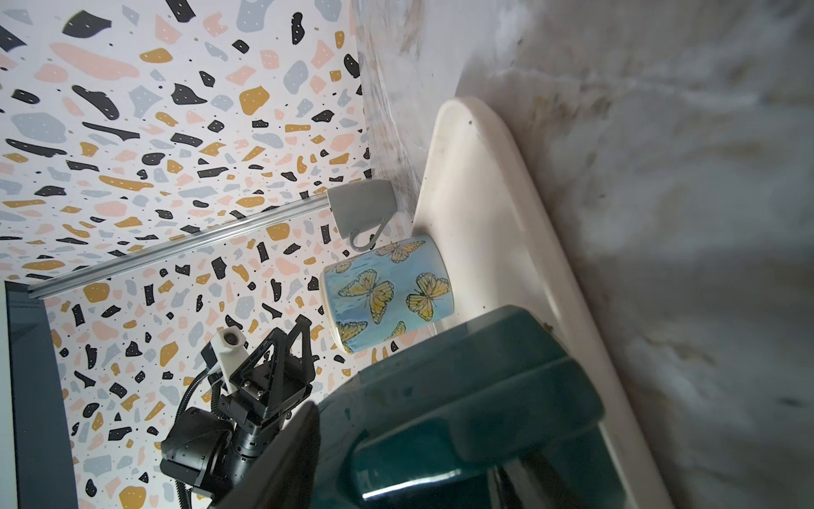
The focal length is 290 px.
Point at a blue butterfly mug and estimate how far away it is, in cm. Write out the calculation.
Pixel: (386, 290)
Edge pixels: (369, 251), (400, 334)
Span in pixels = √((400 - 369)² + (334 - 251)²) = 89 px
Real span ≈ 7.9 cm
Depth = focal length × real span / span in pixels = 290 × 7.9 / 89 = 25.7 cm
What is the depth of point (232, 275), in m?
0.809
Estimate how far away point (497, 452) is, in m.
0.074
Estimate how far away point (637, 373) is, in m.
0.083
